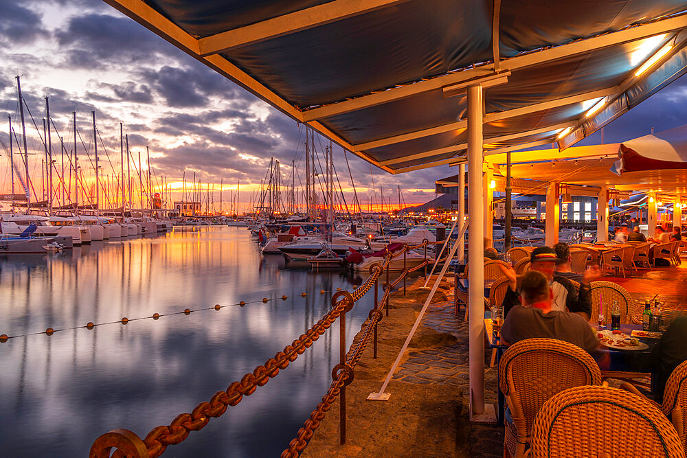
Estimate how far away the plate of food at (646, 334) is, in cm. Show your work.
Endpoints: (631, 332), (661, 335)
True size: about 26.1 cm
Apparent size = sqrt((661 - 631)^2 + (335 - 332)^2) = 30 px
Focal length: about 440 px
Depth = focal length * true size / apparent size = 440 * 26.1 / 30 = 382.8 cm
